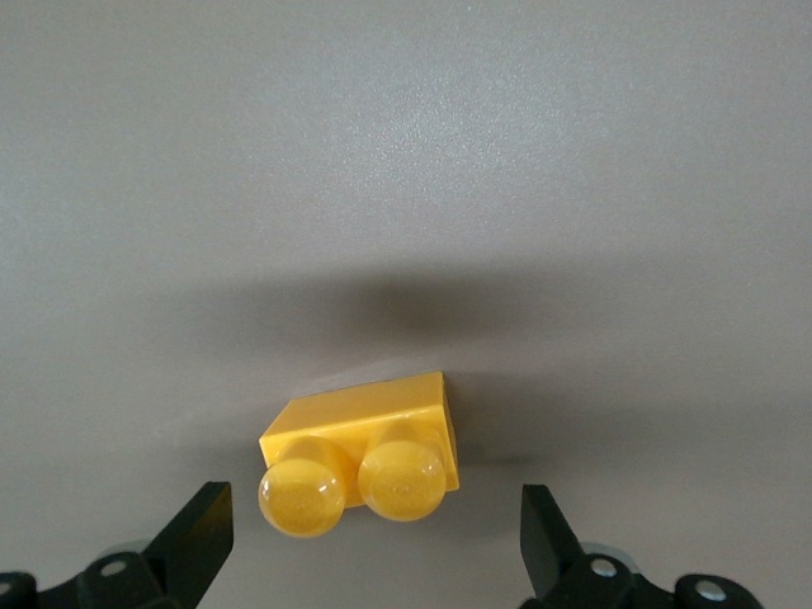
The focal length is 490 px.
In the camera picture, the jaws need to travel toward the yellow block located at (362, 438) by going up.
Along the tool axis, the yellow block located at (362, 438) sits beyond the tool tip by 0.6 centimeters.
